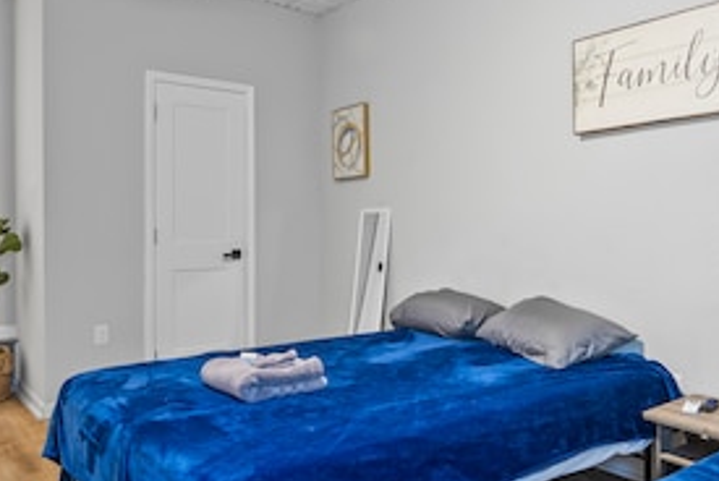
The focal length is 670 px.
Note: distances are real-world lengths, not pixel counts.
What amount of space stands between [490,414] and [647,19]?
1956 millimetres

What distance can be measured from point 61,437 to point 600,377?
221cm

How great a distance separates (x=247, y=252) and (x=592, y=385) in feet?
9.88

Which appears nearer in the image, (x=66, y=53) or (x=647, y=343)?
(x=647, y=343)

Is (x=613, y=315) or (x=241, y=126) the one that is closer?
(x=613, y=315)

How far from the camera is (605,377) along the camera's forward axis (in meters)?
2.70

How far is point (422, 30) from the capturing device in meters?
4.29

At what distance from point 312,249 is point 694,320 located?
3117mm

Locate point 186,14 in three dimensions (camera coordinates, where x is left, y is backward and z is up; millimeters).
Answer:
(1151, -4744, 1574)

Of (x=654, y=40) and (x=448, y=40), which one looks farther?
(x=448, y=40)

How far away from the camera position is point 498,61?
12.4 feet

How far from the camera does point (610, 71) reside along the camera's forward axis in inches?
122

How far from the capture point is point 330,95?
5.22 meters

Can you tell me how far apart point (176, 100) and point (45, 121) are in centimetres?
81

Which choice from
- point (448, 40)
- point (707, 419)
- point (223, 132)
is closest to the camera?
point (707, 419)

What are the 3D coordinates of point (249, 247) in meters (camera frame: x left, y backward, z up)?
(0.76, -5.04, -0.03)

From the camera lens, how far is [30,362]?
469 cm

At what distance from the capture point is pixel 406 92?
4.45 metres

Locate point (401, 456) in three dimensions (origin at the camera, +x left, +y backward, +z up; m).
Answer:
(-0.15, -2.11, -0.66)

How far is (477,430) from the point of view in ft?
7.45

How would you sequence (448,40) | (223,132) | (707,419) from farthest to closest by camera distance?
1. (223,132)
2. (448,40)
3. (707,419)

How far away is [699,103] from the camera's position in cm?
274

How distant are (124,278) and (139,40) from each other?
156 centimetres
